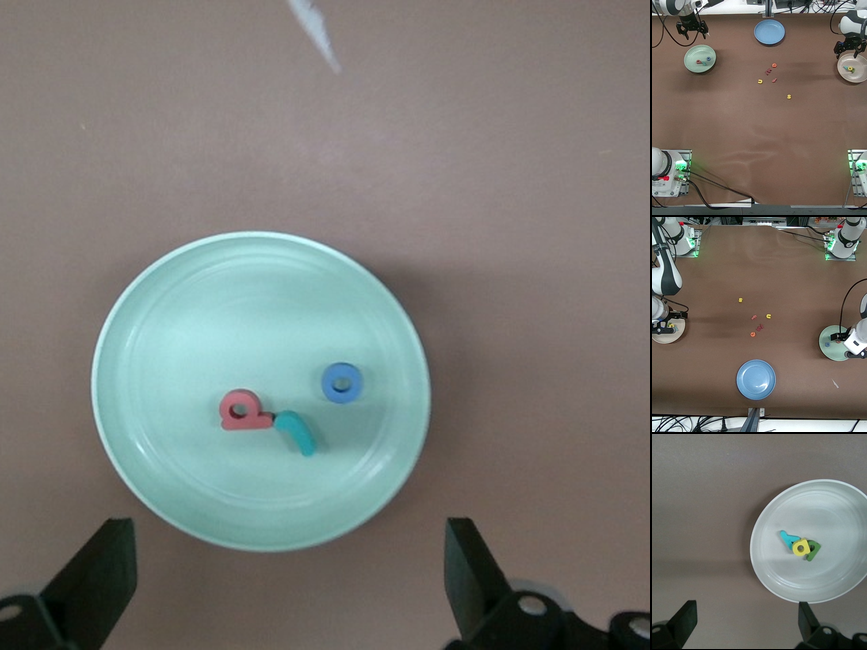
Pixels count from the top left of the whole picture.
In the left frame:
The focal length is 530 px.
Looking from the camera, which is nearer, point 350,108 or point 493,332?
point 350,108

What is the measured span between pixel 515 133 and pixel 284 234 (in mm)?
146

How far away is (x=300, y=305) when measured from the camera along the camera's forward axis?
1.037ft

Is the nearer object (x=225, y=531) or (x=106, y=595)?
(x=106, y=595)

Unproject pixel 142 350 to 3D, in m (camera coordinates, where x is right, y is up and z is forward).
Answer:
(-0.110, -0.015, 0.316)

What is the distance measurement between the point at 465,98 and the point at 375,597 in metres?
0.330

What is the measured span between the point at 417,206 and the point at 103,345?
7.91 inches

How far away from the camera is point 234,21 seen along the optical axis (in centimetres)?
29.2

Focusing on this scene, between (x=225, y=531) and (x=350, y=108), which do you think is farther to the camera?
(x=225, y=531)

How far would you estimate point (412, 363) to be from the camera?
0.306 m

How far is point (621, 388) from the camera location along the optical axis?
1.092 ft

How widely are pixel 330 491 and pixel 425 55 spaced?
0.265m

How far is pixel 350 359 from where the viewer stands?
1.061 feet

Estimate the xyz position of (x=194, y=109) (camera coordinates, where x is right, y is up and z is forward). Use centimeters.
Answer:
(-7.5, 12.3, 30.1)

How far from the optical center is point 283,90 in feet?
0.981

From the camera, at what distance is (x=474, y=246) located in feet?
1.035

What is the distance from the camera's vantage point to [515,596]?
108 mm
